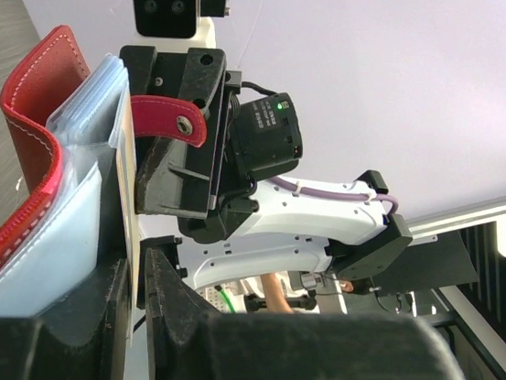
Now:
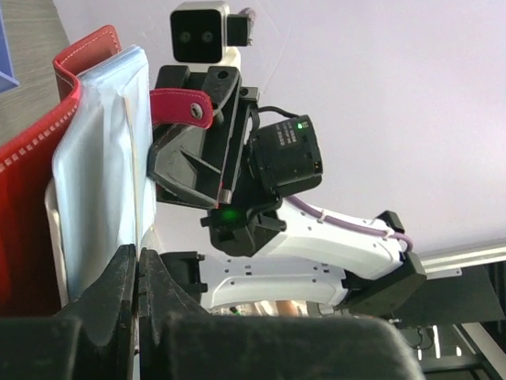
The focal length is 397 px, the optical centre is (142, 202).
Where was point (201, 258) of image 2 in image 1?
[179, 242]
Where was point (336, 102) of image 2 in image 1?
[311, 74]
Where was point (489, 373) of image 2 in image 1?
[462, 328]
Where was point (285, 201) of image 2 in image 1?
[259, 182]
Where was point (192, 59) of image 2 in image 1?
[159, 33]
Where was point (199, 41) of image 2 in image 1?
[169, 12]
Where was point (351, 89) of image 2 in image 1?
[326, 60]
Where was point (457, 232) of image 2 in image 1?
[432, 199]
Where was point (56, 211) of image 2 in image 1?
moved
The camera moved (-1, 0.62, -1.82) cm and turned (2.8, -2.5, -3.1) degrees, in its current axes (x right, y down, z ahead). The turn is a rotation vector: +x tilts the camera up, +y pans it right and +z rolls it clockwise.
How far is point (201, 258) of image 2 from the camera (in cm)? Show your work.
Same point in image 1: (179, 242)
Lens distortion: small
Without the rotation = (179, 242) rotated by (-2.8, 2.5, 3.1) degrees = (194, 264)
Parallax in x = 194 - 201 = -7 px, too small to triangulate
Depth ≈ 55.7 cm
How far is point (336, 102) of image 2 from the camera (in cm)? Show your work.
Same point in image 1: (311, 74)
Lens distortion: small
Without the rotation = (311, 74) rotated by (-2.8, 2.5, 3.1) degrees = (336, 103)
Parallax in y = 103 - 102 = 1 px, too small to triangulate
Depth ≈ 71.6 cm
